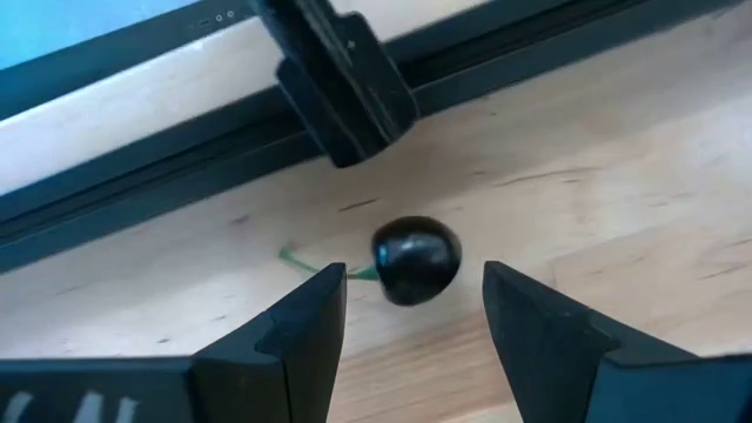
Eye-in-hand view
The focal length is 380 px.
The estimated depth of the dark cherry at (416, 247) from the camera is 10.2 cm.
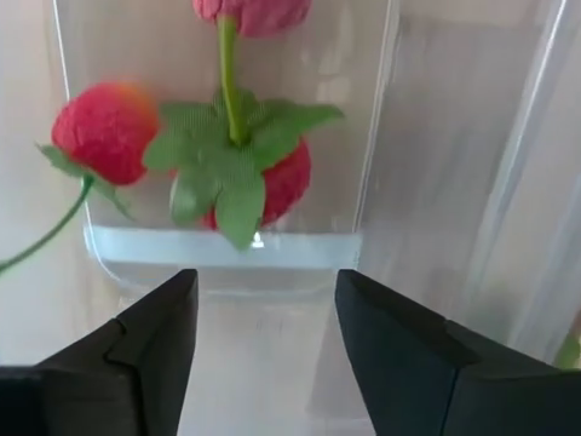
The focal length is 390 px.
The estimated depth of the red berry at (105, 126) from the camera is 8.9 cm.
